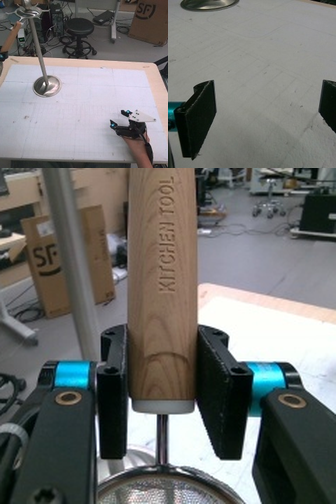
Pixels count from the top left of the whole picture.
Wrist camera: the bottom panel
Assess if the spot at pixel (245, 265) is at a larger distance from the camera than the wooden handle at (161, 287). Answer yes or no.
Yes.

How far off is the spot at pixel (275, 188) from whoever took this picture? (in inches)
Approximately 189.4 in.

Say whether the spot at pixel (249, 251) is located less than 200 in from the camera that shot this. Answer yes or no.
Yes.

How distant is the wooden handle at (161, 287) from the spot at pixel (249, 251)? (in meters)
Roughly 3.142 m in a straight line.

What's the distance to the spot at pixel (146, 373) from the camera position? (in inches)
It's about 4.1 in away.

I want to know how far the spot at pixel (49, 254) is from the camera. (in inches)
71.5 in from the camera.

